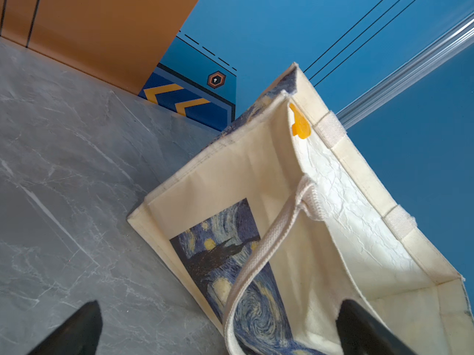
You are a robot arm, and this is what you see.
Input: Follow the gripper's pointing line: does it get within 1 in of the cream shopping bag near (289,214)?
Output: Nope.
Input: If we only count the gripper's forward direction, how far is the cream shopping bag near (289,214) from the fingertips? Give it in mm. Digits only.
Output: 95
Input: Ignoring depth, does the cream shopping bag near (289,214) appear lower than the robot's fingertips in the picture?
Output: Nope.
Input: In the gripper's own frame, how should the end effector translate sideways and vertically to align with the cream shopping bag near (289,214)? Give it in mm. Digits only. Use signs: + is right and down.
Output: [52, 24]
